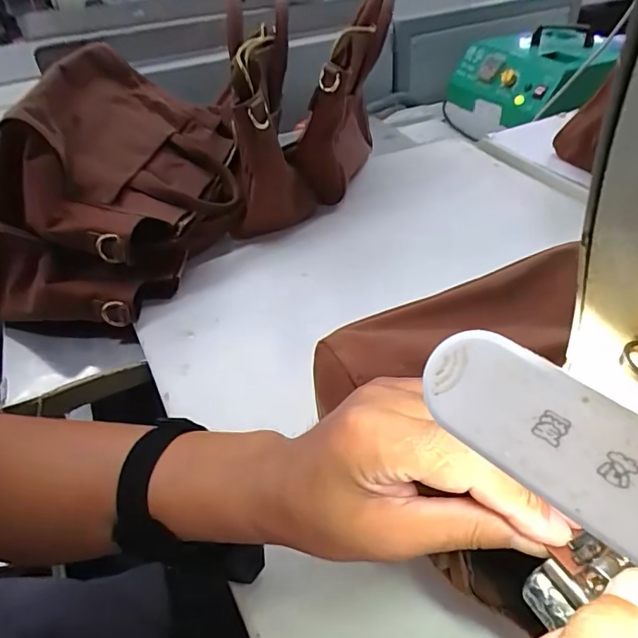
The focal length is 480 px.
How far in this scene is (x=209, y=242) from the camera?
0.58m

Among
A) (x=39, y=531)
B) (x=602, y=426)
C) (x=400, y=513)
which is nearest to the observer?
(x=602, y=426)

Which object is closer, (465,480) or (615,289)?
(615,289)

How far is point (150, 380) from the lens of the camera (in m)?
0.48

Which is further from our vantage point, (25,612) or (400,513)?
(25,612)

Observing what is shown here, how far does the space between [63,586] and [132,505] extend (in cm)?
23.0

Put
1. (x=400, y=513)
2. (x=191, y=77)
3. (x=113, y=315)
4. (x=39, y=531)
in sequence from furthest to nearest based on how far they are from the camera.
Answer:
(x=191, y=77)
(x=113, y=315)
(x=39, y=531)
(x=400, y=513)

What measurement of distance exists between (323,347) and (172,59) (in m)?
1.15

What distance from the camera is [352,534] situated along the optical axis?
7.88 inches

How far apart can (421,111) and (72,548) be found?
50.33 inches

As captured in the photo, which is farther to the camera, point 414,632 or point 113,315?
point 113,315

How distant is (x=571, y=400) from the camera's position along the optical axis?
0.09m

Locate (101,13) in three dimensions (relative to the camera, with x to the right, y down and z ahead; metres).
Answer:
(-0.620, -0.876, 1.452)

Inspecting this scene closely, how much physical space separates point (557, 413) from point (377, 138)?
2.890 ft

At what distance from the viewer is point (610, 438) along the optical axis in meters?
0.08

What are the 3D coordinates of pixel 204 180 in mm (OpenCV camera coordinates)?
(-138, -169, 604)

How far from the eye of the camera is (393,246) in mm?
597

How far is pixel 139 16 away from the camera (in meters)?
1.30

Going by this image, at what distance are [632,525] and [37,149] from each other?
1.781 feet

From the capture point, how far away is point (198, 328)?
50.7cm

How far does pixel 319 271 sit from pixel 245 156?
0.15 meters

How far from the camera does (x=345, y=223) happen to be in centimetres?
63.4

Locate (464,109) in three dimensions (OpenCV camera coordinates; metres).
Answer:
(0.369, -0.525, 1.204)
